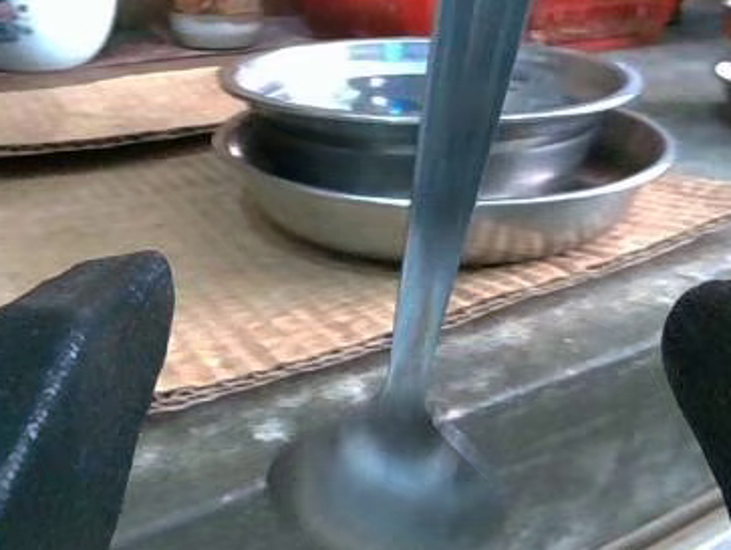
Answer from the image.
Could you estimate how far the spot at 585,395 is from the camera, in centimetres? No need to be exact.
Close to 24 cm.
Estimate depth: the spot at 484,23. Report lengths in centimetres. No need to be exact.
It's roughly 7 cm from the lens.
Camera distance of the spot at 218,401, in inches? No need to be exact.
It's about 8 in away.
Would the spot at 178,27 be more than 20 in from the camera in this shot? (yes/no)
Yes
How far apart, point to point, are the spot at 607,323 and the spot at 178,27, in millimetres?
Close to 491 mm.
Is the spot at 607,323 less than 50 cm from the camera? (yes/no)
Yes
